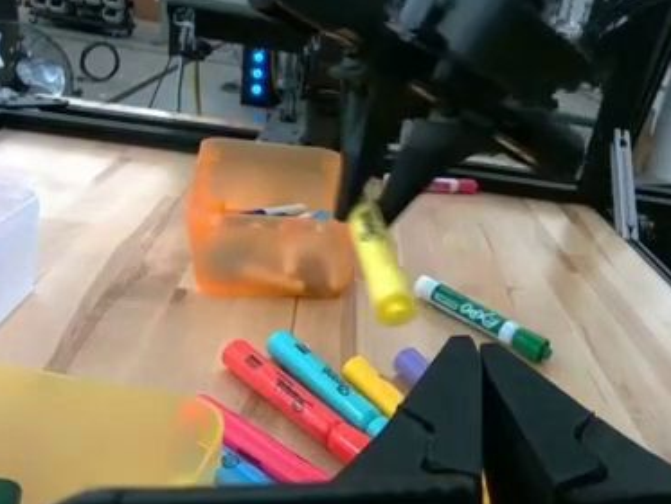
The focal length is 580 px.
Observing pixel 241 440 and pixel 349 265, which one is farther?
pixel 349 265

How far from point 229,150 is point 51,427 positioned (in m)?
0.352

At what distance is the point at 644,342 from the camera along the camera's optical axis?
1.429 feet

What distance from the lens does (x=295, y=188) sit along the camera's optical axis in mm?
577

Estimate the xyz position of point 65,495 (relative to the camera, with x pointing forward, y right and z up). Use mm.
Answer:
(265, -113, -104)

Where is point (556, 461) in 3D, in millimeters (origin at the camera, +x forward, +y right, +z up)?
(60, 24, -23)

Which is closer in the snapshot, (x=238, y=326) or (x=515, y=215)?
(x=238, y=326)

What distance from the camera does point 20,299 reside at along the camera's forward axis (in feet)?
1.343

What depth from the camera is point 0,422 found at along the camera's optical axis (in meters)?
0.260

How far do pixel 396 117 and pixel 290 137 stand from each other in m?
0.450

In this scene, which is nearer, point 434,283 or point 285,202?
point 434,283

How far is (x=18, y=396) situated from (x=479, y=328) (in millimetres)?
294

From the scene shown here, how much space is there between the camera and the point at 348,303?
1.493ft

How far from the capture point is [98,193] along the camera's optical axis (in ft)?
1.938

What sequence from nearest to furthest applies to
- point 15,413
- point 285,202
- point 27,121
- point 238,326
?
1. point 15,413
2. point 238,326
3. point 285,202
4. point 27,121

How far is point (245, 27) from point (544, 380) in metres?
1.020

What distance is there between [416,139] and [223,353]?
17.4 cm

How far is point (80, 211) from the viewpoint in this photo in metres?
0.549

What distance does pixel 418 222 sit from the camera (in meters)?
0.618

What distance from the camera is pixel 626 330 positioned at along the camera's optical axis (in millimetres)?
451

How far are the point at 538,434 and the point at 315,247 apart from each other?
0.377 m

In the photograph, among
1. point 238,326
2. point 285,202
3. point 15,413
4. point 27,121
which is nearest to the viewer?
point 15,413

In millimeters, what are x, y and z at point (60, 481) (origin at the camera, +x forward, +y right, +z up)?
(264, -114, -97)
